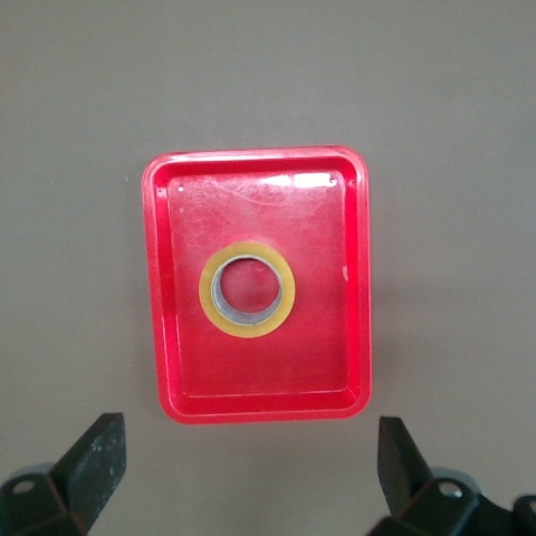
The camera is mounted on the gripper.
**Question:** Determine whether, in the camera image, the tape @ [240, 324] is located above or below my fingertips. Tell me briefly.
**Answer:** The tape @ [240, 324] appears above the fingertips in the camera image.

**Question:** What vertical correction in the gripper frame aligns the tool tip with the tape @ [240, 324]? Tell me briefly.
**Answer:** It's 44 mm down in the gripper's frame.

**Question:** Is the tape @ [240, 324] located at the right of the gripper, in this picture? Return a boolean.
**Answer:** false

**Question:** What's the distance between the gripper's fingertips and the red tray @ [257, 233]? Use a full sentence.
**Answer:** Measured at the fingertips, my distance to the red tray @ [257, 233] is 395 mm.

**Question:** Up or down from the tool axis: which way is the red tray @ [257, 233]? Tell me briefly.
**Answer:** You'd move up.

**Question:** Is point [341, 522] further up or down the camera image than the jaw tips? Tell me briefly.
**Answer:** In the camera image, point [341, 522] appears further down.

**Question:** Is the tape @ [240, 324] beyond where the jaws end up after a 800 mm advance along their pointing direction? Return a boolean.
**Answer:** false

